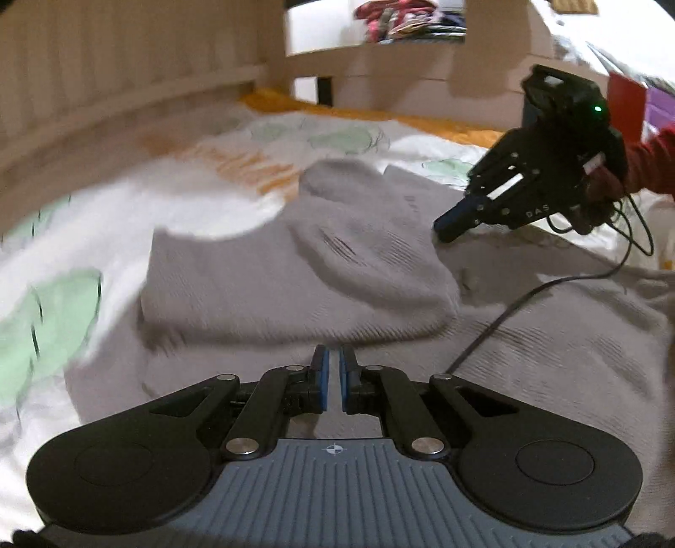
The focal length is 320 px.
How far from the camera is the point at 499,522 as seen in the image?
3.5 cm

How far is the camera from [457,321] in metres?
0.200

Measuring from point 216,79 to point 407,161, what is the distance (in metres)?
0.890

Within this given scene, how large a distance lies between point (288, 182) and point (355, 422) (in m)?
0.386

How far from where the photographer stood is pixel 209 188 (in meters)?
0.464

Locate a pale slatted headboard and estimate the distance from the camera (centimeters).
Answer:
[127,55], 66.9 centimeters

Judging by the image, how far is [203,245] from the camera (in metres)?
0.236

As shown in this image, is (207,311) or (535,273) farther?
(535,273)

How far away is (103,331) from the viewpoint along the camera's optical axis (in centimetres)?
22.3

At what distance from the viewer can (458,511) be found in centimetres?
4.0

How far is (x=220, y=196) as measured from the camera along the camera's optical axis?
43.8 cm

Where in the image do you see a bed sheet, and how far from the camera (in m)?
(106, 211), 0.428 m

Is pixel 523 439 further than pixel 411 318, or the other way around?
pixel 411 318

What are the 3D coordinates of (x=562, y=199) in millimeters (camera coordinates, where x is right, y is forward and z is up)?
(162, 172, 58)

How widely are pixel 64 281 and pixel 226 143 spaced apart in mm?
523

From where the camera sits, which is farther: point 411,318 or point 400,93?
point 400,93

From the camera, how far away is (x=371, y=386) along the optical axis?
3.92 inches

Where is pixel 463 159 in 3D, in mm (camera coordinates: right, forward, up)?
(243, 519, 228)

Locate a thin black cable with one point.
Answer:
(506, 312)

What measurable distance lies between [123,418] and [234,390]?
3.6cm
